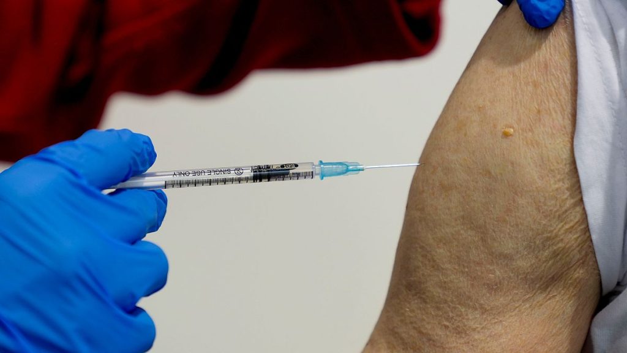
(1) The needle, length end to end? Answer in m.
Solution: 0.022 meters, roughly.
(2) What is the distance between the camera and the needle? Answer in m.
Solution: The camera is 0.296 meters from the needle.
